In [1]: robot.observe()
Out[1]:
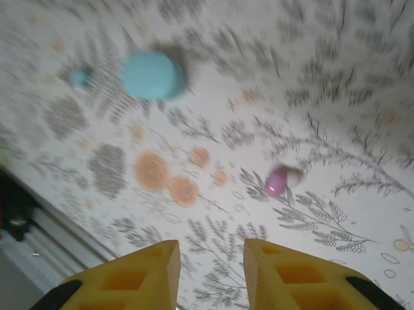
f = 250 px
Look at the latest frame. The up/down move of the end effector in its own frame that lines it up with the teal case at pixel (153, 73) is 0.04m up.
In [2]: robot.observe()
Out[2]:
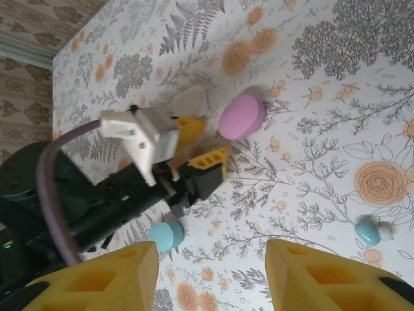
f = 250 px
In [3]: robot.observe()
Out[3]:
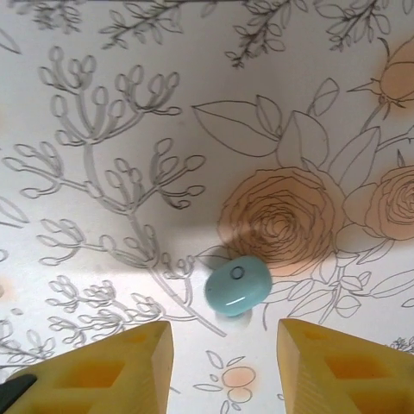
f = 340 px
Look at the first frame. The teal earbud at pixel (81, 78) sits 0.26m from the gripper's fingertips.
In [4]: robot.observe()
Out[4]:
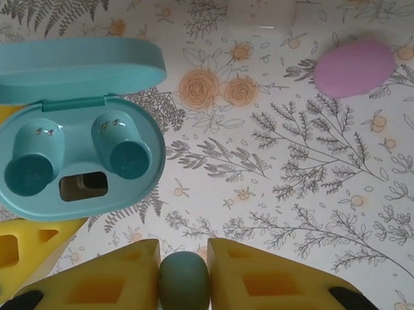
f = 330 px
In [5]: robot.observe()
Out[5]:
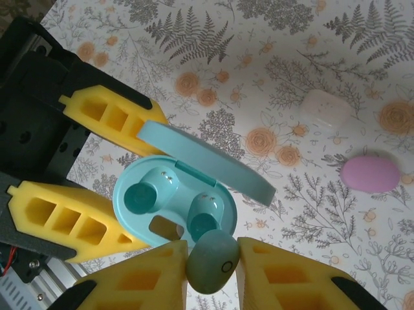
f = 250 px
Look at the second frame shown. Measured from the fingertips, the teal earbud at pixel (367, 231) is 0.19m away.
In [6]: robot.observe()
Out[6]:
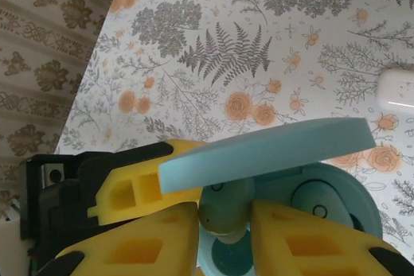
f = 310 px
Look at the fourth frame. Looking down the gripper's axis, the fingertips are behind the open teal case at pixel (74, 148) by 0.03m.
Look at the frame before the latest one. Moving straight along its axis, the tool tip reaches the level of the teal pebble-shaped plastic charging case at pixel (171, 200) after 0.03m.
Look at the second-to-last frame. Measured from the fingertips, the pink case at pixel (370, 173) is 0.27m away.
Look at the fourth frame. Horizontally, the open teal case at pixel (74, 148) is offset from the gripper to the left.
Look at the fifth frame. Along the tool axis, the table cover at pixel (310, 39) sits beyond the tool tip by 0.33m.
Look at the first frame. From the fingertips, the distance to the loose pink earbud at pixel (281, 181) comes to 0.12m.
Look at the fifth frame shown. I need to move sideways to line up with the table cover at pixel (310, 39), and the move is 0.15m right.
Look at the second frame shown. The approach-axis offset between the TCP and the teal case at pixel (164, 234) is 0.21m.
